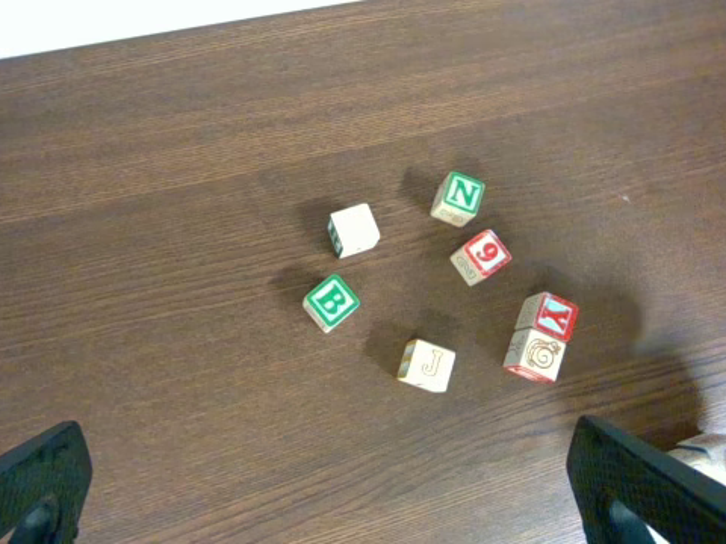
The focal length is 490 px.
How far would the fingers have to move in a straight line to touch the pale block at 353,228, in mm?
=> 290
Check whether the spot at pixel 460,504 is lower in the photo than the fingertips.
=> yes
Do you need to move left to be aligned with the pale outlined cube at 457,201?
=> no
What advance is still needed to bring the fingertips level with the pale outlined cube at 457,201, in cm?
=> 31
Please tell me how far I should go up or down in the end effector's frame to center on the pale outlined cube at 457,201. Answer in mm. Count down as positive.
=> 50
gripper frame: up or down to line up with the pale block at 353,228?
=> down
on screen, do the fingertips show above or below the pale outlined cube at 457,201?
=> below
